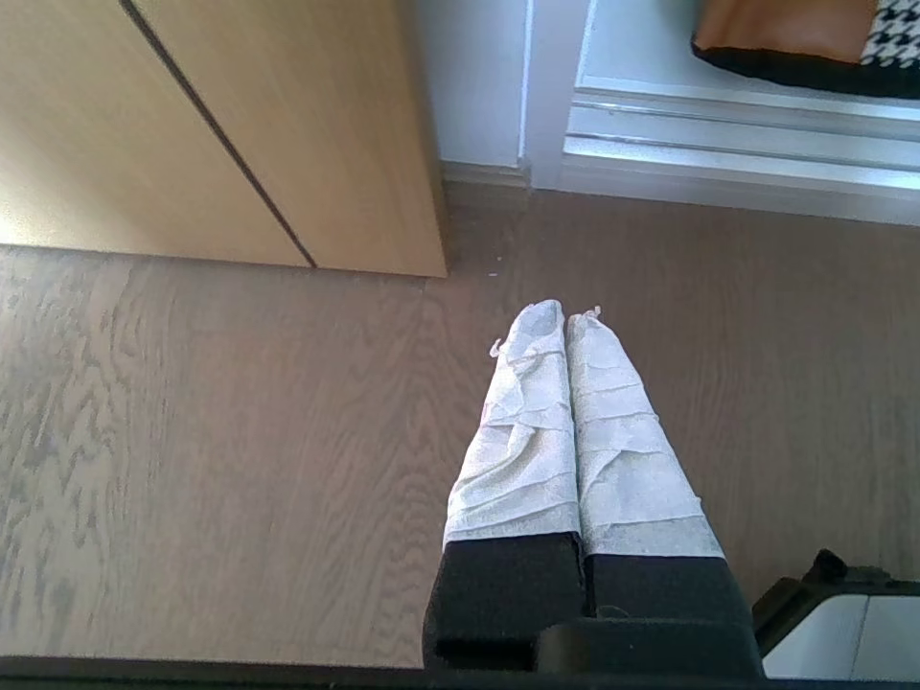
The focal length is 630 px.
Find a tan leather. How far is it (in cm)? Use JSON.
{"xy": [781, 30], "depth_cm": 66.4}
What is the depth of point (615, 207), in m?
0.792
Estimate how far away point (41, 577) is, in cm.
66.4
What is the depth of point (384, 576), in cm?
67.2
